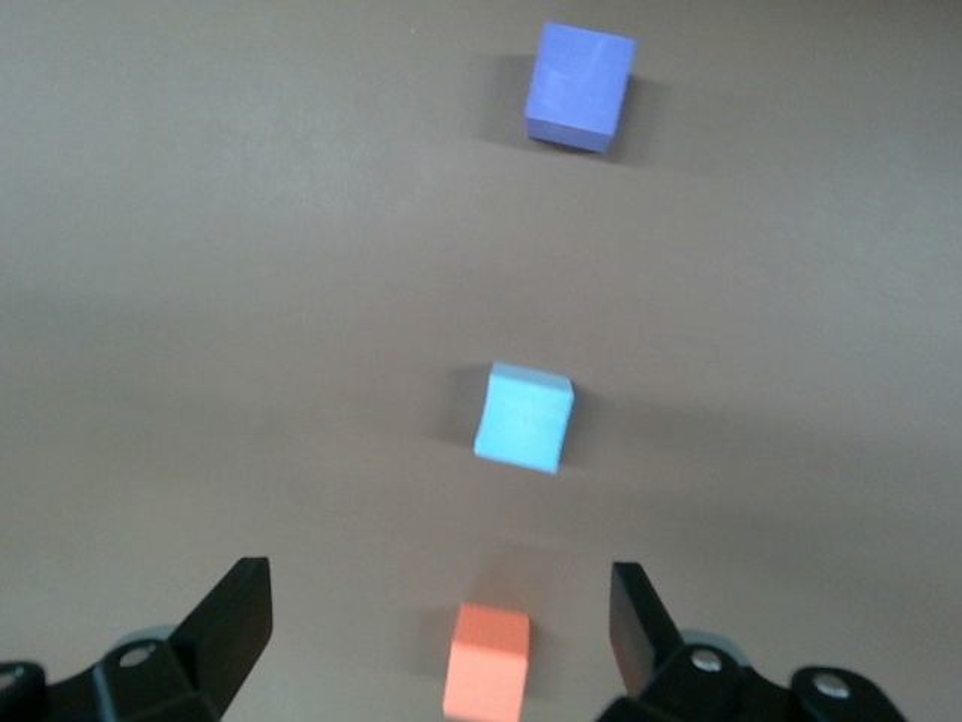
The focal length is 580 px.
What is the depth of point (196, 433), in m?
0.505
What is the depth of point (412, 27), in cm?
43.3
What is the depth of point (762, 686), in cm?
10.5
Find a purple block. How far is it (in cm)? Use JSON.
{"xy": [579, 86], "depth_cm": 37.7}
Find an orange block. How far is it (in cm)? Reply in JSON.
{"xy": [489, 679], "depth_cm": 45.9}
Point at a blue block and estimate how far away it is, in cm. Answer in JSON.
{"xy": [523, 420], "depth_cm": 42.1}
